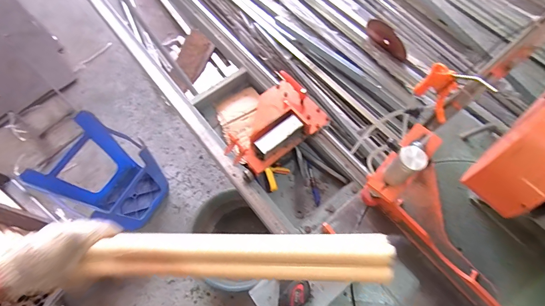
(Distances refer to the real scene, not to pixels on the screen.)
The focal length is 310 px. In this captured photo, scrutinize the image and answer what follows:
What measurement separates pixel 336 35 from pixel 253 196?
1139mm

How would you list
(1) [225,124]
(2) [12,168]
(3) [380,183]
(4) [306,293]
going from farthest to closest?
(2) [12,168]
(1) [225,124]
(4) [306,293]
(3) [380,183]

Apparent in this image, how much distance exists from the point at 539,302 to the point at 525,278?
0.060 meters

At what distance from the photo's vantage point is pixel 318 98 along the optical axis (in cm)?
155.1

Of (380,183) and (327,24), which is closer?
(380,183)

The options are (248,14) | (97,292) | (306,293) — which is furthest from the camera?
(248,14)

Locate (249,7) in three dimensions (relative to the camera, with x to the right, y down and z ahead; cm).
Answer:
(-13.8, -85.8, 180.5)

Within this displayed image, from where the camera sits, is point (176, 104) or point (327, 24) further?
point (327, 24)

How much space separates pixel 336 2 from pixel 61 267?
169.3cm

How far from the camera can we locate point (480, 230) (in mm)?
652

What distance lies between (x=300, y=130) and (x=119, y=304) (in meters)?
1.054

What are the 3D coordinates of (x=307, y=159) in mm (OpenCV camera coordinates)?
(96, 18, 850)

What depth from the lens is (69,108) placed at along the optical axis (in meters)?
1.630

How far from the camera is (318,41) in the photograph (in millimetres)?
1631

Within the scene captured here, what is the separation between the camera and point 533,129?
337 mm

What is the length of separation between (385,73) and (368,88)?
3.91 inches

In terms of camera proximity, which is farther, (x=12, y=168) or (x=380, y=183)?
(x=12, y=168)

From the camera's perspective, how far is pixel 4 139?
150.7 centimetres

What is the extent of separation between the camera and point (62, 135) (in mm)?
1546

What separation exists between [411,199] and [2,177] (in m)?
1.321

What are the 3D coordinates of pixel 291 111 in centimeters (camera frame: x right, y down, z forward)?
(4.9, -10.5, 76.8)

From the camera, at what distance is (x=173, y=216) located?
141.2 cm

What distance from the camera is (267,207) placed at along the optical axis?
0.801 m
